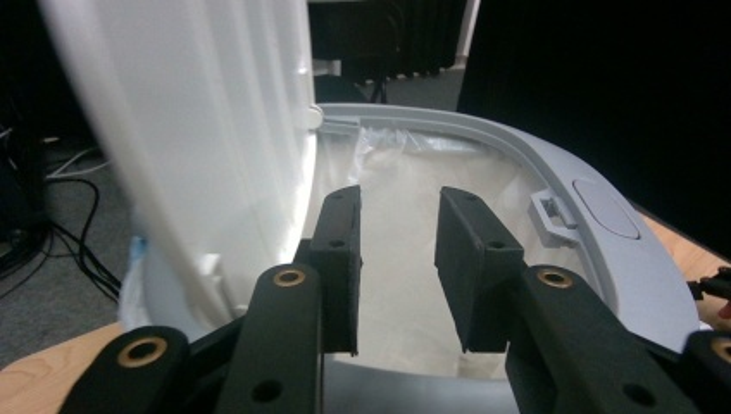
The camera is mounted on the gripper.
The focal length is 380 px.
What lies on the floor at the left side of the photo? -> Black and white cables
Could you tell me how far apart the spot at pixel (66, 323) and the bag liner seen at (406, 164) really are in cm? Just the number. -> 123.4
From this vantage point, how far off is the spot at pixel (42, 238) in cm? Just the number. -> 128.5
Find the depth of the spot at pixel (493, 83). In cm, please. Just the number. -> 142.3
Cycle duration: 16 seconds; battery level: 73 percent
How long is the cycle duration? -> The cycle duration is 16 seconds.
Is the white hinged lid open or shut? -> The lid is open.
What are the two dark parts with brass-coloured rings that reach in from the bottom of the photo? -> They are the jaws of a gripper.
